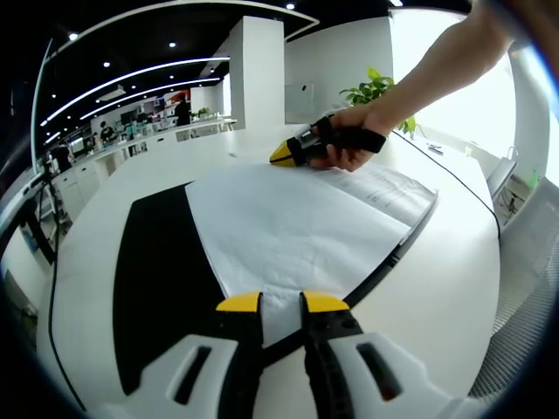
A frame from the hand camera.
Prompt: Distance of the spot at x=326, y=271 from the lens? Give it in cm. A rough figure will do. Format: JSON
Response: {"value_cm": 14}

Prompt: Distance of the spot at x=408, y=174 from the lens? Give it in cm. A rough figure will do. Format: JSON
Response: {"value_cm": 34}

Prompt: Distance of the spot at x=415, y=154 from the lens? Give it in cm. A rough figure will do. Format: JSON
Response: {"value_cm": 56}

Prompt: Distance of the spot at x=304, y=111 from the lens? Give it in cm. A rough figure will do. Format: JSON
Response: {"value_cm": 309}

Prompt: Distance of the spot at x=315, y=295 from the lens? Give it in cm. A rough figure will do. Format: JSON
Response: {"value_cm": 10}

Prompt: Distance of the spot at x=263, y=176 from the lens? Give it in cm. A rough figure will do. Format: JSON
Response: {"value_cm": 30}

